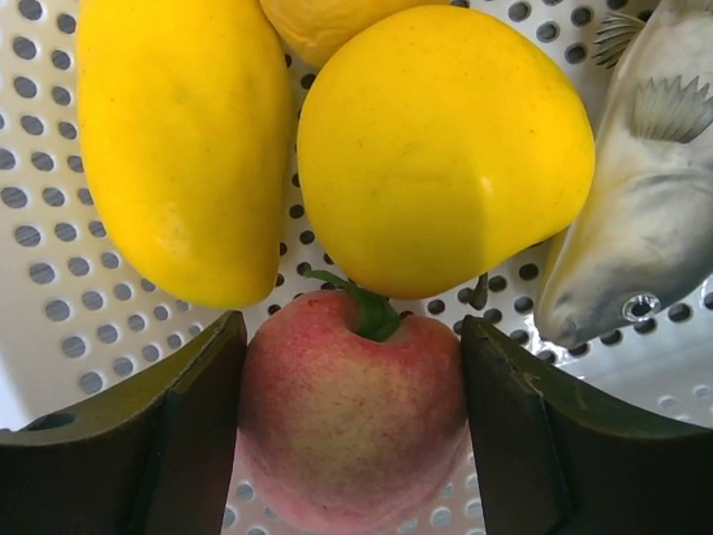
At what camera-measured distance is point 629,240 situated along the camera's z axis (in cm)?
13.6

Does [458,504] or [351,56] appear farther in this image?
[458,504]

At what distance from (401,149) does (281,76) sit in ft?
0.21

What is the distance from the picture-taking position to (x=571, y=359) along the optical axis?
18.1 centimetres

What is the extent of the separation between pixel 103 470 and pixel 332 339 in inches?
2.68

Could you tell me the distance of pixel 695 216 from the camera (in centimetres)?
13.1

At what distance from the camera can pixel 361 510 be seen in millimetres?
117

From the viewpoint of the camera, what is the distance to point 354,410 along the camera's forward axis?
11.6 centimetres

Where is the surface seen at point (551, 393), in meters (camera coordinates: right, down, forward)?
(0.033, 0.022, 0.087)

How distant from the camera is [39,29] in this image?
0.515 feet

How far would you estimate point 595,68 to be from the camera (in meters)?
0.16

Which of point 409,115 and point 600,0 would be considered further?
point 600,0

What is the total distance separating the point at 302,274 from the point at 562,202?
0.10 meters

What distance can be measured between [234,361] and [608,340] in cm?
13.1

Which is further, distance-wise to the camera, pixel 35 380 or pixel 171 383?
pixel 35 380

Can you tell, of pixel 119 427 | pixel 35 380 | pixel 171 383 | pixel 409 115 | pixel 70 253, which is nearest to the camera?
pixel 119 427

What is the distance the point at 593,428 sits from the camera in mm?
66

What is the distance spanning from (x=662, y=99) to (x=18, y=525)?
0.15 meters

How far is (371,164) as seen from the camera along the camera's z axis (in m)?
0.12

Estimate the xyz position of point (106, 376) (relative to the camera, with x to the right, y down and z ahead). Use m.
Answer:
(-0.076, 0.033, 0.155)

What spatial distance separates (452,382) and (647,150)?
0.266 ft

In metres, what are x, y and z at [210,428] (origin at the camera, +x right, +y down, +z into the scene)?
(-0.030, 0.033, 0.106)

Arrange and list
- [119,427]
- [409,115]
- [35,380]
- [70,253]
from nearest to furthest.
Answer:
[119,427] < [409,115] < [35,380] < [70,253]
